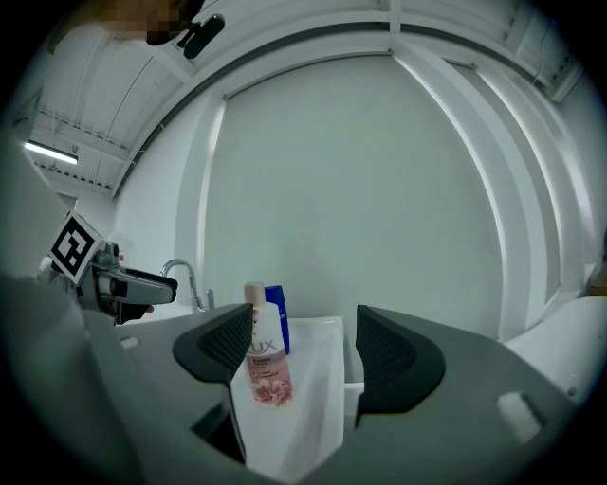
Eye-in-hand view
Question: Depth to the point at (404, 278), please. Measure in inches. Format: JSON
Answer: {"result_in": 17.8}

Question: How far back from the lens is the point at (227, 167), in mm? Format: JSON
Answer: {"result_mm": 767}

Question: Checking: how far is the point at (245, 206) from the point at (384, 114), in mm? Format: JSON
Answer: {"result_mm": 872}

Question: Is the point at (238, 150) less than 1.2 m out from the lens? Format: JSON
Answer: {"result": true}

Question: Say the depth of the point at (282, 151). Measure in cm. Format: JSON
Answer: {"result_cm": 66.8}

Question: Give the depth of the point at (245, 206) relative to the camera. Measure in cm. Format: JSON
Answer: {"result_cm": 68.1}

